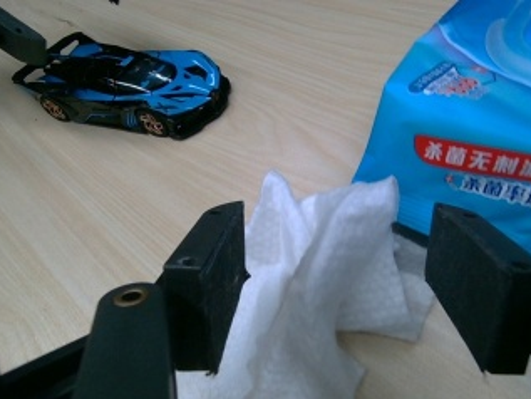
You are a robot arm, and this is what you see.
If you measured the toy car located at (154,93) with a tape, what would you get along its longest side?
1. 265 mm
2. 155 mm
2
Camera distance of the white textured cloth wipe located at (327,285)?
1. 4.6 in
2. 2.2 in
1
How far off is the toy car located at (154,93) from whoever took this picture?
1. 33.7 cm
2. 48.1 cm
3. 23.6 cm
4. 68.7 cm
3
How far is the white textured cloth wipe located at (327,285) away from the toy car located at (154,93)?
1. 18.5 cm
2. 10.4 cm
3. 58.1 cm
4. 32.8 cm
1
